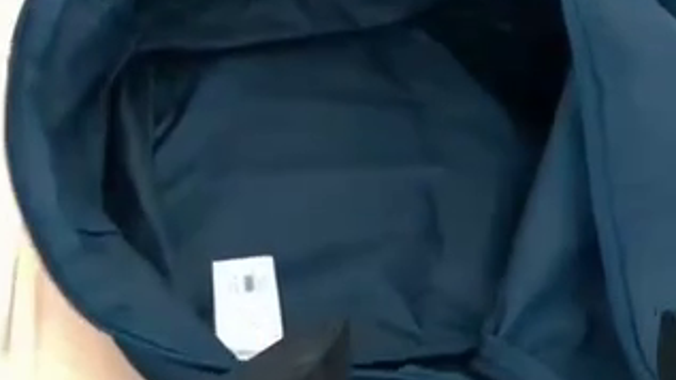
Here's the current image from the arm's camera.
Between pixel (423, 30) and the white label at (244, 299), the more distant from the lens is pixel (423, 30).
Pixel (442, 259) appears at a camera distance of 0.389 m.
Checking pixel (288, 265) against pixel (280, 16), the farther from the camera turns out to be pixel (280, 16).
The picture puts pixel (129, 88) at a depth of 0.415 m.
